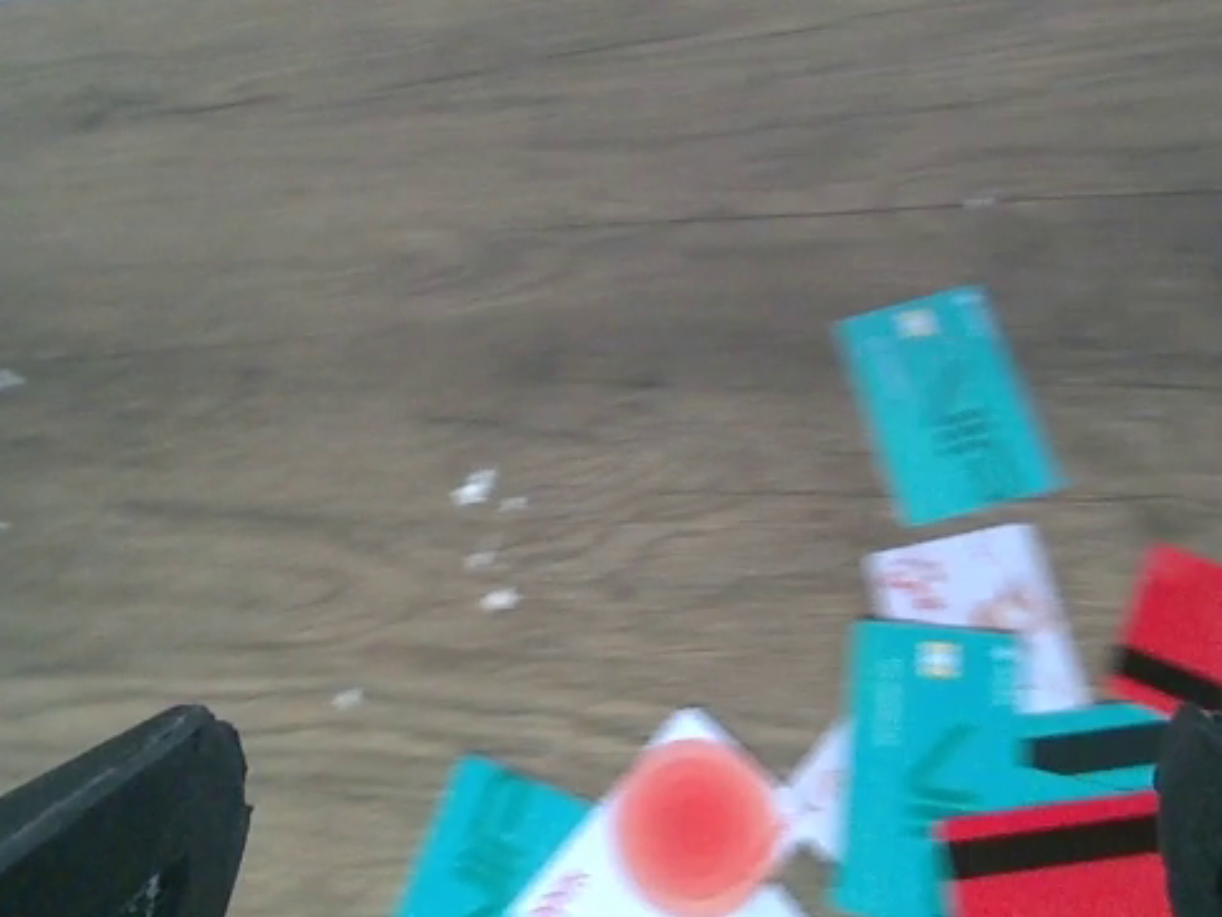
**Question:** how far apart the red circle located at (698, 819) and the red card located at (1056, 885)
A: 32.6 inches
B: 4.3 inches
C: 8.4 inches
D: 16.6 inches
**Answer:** B

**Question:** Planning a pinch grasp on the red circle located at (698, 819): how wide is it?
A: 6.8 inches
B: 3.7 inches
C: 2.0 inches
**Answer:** C

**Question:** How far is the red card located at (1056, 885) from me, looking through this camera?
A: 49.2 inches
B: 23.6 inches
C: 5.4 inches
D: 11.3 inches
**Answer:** D

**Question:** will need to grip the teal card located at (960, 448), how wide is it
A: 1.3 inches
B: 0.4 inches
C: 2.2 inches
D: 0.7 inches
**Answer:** C

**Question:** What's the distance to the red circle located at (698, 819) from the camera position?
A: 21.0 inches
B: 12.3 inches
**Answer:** B

